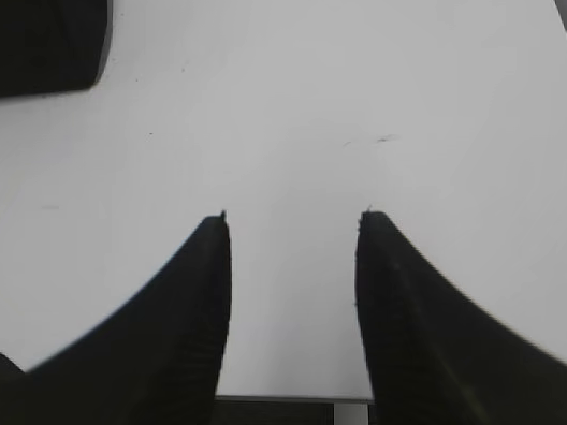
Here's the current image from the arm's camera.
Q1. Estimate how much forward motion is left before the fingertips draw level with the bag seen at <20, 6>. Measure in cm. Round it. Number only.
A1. 25

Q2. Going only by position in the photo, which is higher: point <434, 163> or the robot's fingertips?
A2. point <434, 163>

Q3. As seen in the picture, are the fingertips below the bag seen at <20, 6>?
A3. yes

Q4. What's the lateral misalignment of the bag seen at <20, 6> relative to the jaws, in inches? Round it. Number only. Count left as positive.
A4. +7

